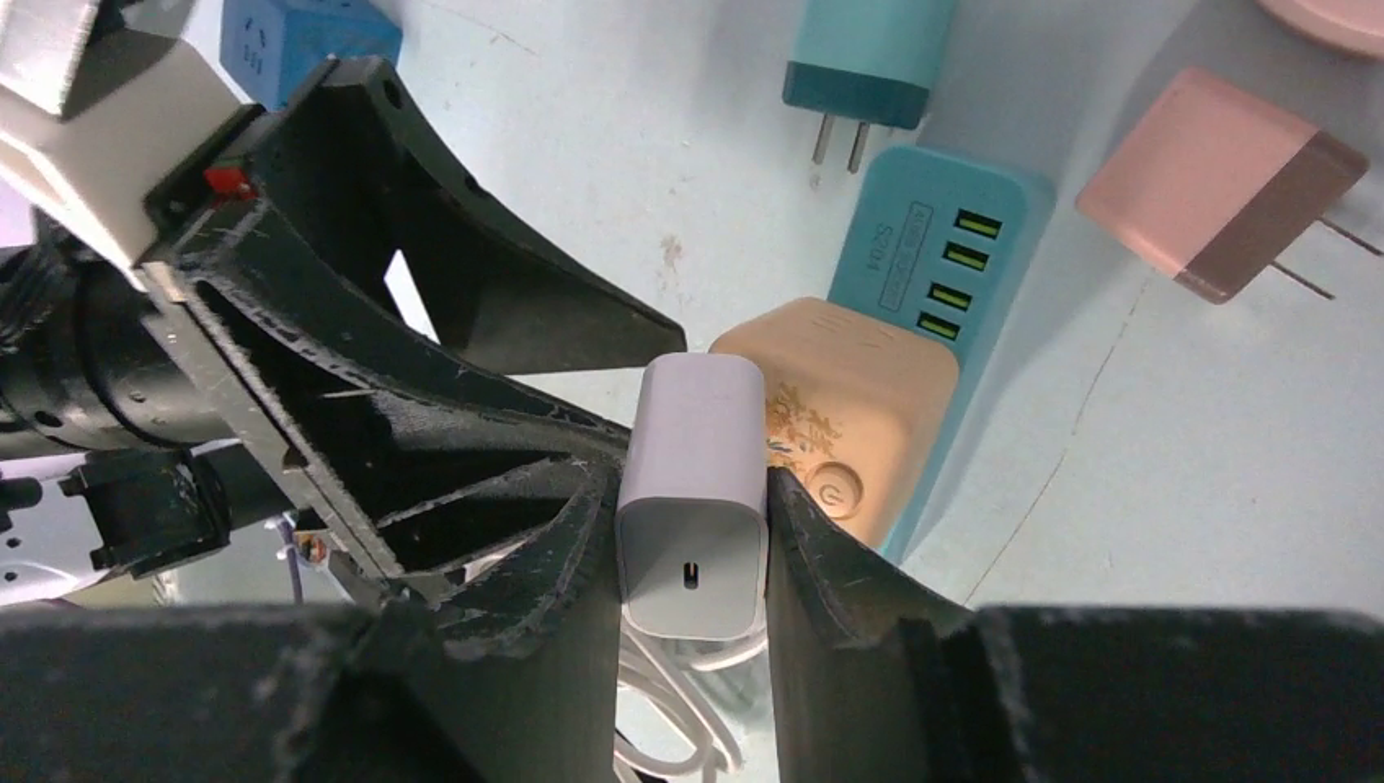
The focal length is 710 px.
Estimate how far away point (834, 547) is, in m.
0.096
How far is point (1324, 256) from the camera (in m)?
0.176
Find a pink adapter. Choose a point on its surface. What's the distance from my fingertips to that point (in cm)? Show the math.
Where the fingertips would meet: at (694, 477), depth ≈ 14.9 cm
Pink adapter: at (1216, 180), depth ≈ 16.4 cm
Forward = object depth - fingertip depth = 16.4 - 14.9 = 1.5 cm
Right of the fingertips ≈ 12.3 cm
Down from the fingertips ≈ -6.8 cm
Straight-line distance = √(forward² + right² + down²) = √(1.5² + 12.3² + (-6.8)²) = 14.1 cm
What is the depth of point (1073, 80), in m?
0.197
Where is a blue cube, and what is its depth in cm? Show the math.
Location: (302, 41)
Edge pixels: (221, 55), (399, 55)
Apparent size = 399 - 221 = 178 px
Physical size ≈ 8.6 cm
Distance = focal length × physical size / apparent size = 710 × 8.6 / 178 = 34.3 cm
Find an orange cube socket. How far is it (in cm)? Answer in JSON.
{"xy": [849, 408], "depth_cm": 16.3}
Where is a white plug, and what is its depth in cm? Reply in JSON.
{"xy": [692, 490], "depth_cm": 11.8}
